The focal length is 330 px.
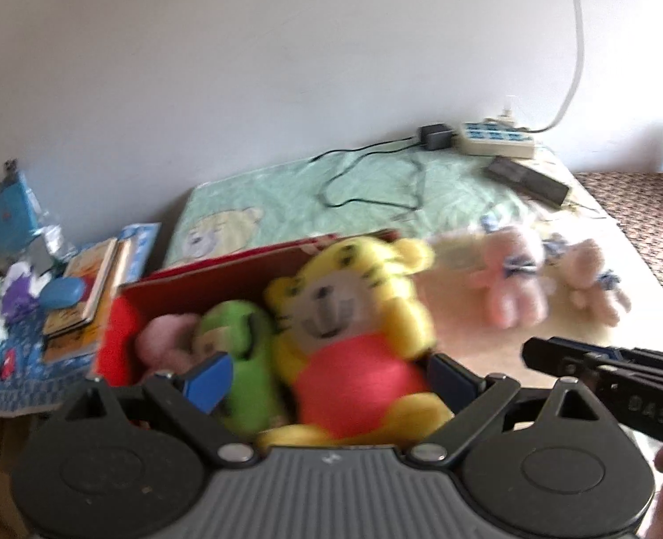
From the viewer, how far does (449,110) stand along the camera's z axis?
1.984 feet

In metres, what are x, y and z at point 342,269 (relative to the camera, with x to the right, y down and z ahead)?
(0.008, 0.000, 0.239)

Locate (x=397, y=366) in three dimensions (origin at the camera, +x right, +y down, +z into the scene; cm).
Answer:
(4.3, 6.3, 20.6)

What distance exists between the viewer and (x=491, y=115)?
61.3cm

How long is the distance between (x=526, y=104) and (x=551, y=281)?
0.505 meters

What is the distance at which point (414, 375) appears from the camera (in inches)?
8.08

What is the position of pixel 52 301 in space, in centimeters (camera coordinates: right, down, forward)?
(-51.8, 5.5, 44.5)

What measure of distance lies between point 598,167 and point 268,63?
0.937 m

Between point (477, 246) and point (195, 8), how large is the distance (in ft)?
1.996

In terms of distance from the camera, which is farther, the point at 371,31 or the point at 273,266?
the point at 371,31

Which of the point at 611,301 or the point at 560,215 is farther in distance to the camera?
the point at 560,215

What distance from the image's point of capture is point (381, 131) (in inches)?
24.88

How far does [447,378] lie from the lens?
0.372 ft

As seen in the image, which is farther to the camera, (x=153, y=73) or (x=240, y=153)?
(x=240, y=153)

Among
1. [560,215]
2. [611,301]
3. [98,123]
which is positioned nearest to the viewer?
[611,301]

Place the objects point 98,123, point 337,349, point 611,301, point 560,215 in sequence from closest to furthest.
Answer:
point 337,349
point 611,301
point 560,215
point 98,123

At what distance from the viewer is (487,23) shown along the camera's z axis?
1.513ft

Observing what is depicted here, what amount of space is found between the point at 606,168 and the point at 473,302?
0.835 m

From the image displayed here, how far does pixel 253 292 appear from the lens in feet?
1.039

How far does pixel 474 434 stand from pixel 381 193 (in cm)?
50.1

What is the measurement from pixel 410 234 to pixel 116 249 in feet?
1.825

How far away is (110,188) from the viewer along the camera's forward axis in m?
0.619

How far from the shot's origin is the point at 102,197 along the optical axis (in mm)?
631
